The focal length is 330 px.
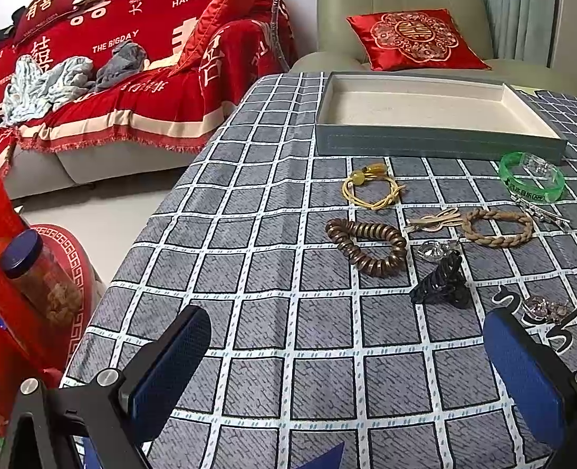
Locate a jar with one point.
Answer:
(36,276)

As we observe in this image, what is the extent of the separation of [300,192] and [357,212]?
58 mm

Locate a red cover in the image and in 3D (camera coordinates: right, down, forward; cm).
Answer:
[131, 104], at (-58.3, -44.5, 100.4)

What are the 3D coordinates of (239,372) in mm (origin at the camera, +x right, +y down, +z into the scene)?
(-30, 79, 174)

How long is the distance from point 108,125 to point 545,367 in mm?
1286

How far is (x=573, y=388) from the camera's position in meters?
0.049

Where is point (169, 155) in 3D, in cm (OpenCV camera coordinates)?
(-45.4, -28.3, 114.2)

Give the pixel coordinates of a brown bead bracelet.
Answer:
(367, 246)

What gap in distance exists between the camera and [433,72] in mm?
819

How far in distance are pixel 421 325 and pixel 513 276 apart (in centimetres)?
8.2

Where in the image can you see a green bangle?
[532, 177]

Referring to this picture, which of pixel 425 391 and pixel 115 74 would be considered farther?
pixel 115 74

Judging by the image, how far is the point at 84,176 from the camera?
1219 mm

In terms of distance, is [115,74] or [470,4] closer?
[470,4]

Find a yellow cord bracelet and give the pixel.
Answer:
[372,188]

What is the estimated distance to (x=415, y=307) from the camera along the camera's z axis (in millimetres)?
187

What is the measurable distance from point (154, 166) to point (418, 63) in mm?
1018

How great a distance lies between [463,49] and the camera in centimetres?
85.9

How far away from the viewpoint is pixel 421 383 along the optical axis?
0.493 feet

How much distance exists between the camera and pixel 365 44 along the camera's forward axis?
0.983 metres

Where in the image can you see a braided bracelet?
(498, 227)

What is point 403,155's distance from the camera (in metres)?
0.315
